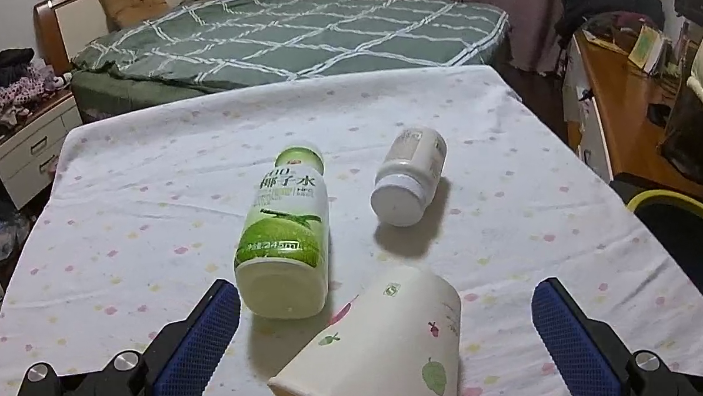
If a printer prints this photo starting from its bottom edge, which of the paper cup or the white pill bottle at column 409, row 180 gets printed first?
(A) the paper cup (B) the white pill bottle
A
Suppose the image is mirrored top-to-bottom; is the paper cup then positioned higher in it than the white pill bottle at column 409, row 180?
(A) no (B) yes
B
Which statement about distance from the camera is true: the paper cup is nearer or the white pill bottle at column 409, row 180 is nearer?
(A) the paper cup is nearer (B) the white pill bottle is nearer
A
